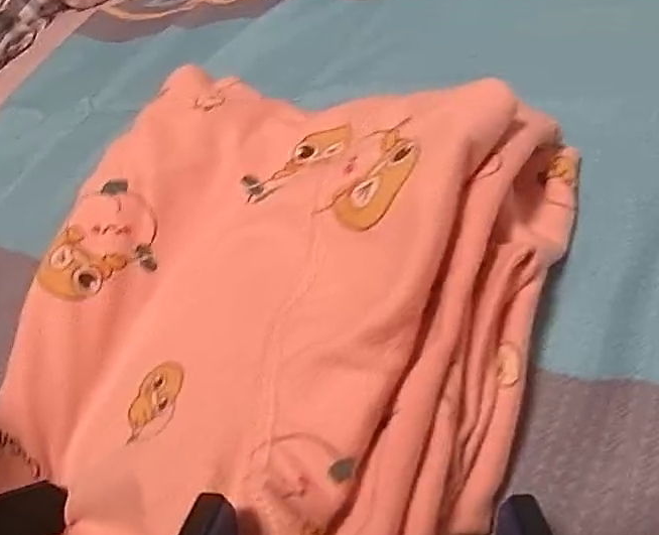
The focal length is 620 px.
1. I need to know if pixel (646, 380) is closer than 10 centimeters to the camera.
no
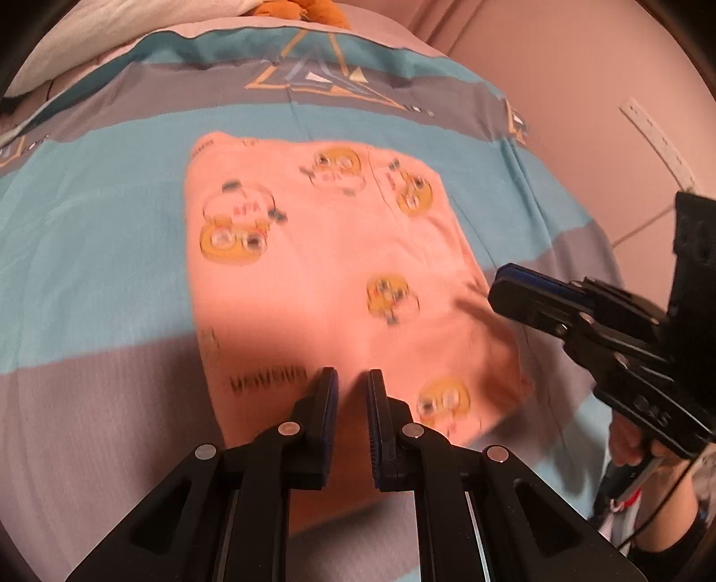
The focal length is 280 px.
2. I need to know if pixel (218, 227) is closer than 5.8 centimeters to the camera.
no
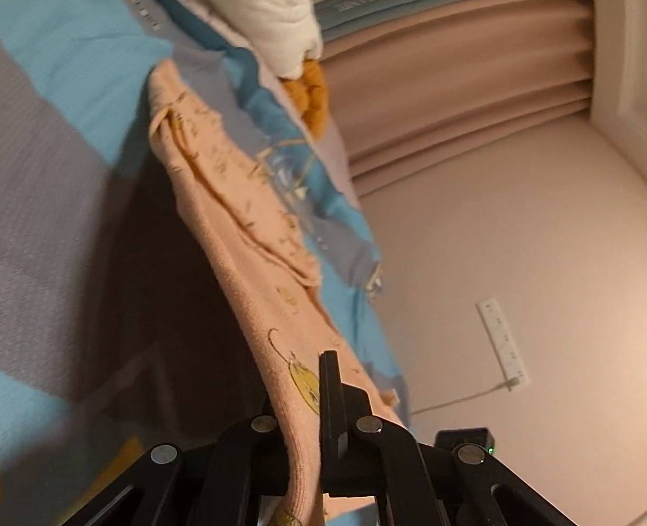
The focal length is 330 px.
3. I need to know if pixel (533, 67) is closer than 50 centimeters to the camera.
no
